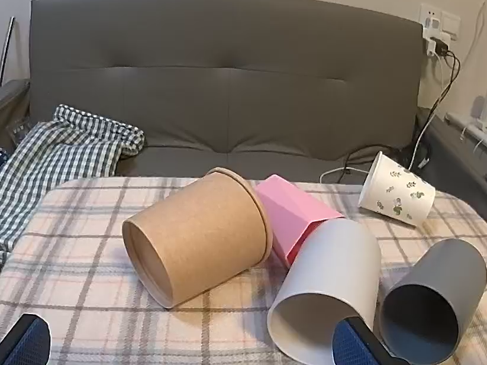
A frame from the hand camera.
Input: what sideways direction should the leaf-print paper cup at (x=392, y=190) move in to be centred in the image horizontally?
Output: Left
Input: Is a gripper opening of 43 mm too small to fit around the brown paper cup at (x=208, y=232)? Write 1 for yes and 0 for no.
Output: 1
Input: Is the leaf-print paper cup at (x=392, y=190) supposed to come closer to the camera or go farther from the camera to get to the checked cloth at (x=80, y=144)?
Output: Farther
